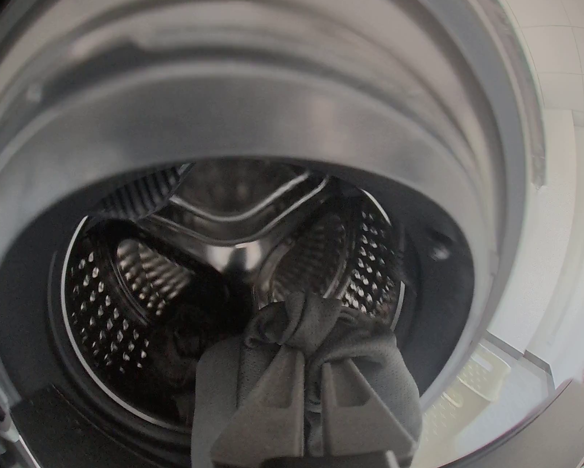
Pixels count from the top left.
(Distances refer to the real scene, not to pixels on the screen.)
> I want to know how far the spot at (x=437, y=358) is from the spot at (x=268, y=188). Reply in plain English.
The 3D distance between the spot at (x=437, y=358) and the spot at (x=268, y=188) comes to 12.6 inches.
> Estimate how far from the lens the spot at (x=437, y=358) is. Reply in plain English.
The depth of the spot at (x=437, y=358) is 4.4 inches.
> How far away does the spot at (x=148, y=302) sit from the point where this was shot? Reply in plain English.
From the lens, the spot at (x=148, y=302) is about 11.2 inches away.
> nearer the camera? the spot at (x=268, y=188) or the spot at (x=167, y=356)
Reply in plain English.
Of the spot at (x=268, y=188) and the spot at (x=167, y=356), nearest the camera position is the spot at (x=167, y=356).
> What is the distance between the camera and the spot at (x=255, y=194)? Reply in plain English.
Along the camera's viewing axis, the spot at (x=255, y=194) is 12.3 inches out.
